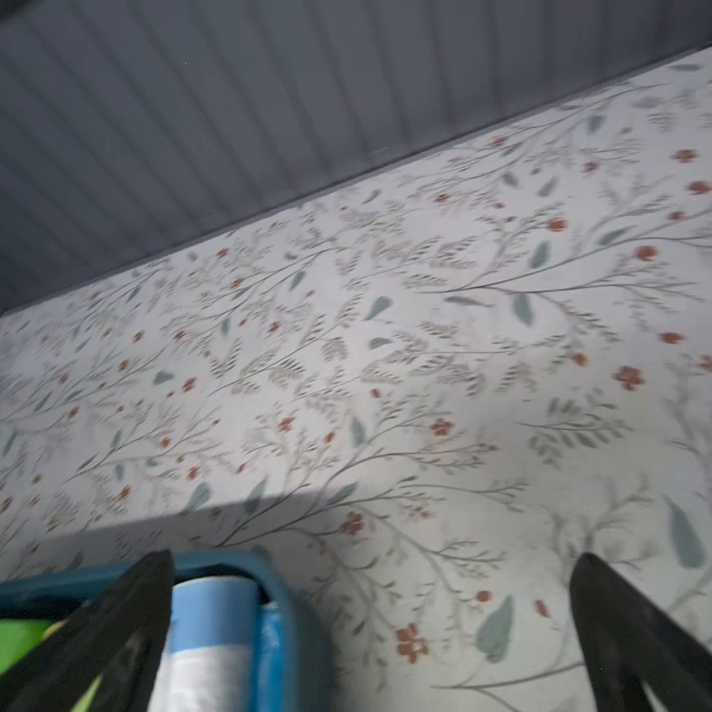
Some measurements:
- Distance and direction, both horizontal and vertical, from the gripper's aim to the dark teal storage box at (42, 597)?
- left 230 millimetres; down 177 millimetres
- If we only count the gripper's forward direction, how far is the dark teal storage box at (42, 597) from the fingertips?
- 110 millimetres
